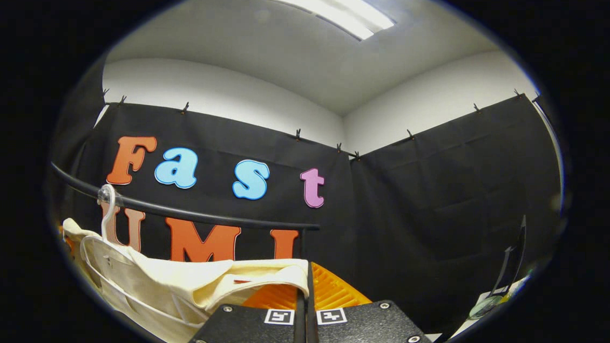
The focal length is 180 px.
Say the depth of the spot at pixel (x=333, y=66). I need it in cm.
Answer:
It's 182.7 centimeters away.
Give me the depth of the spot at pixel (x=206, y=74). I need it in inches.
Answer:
57.4 inches or so.
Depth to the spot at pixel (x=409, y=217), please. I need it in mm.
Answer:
About 917 millimeters from the camera.
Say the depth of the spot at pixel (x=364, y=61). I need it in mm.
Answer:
Close to 1648 millimeters.
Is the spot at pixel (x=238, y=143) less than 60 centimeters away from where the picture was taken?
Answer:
No
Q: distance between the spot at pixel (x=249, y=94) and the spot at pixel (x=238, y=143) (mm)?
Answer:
Best guess: 1180 millimeters.
